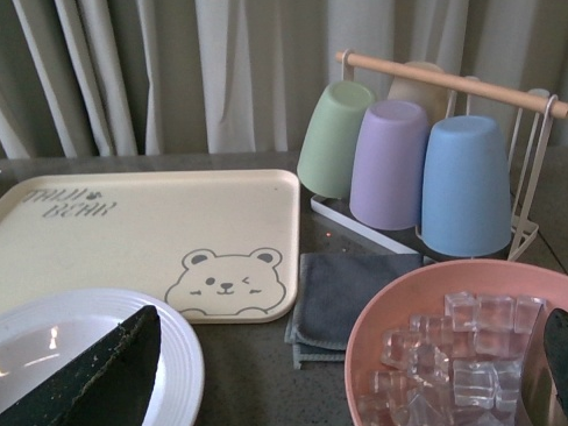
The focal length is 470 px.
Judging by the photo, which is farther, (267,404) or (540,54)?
(540,54)

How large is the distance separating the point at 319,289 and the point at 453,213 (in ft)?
0.45

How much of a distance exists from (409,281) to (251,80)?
41.0 centimetres

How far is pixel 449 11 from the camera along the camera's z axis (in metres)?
0.56

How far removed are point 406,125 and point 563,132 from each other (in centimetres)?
44.9

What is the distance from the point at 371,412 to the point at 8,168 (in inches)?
25.37

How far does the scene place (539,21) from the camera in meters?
0.57

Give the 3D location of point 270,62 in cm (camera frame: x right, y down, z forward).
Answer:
(-1.7, -20.1, 62.2)

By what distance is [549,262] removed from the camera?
0.46 m

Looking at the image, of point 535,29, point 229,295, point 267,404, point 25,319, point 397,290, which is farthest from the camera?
point 535,29

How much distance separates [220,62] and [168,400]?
0.43 metres

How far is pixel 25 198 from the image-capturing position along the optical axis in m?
0.62

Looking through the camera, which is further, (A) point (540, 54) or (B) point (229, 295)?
(A) point (540, 54)

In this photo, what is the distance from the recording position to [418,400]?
271 millimetres

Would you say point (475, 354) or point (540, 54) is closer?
point (475, 354)

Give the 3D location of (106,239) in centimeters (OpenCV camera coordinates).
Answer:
(-19.9, 2.9, 53.2)

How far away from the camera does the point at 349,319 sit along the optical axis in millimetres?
393

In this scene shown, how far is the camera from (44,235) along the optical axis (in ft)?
1.79

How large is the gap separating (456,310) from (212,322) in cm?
21.1

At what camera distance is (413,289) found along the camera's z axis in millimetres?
314

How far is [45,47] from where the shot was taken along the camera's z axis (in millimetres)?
619

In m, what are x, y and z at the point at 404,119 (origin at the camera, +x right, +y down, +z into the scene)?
(0.101, -0.078, 0.382)

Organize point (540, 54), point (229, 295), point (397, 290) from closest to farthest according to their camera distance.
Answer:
point (397, 290) → point (229, 295) → point (540, 54)
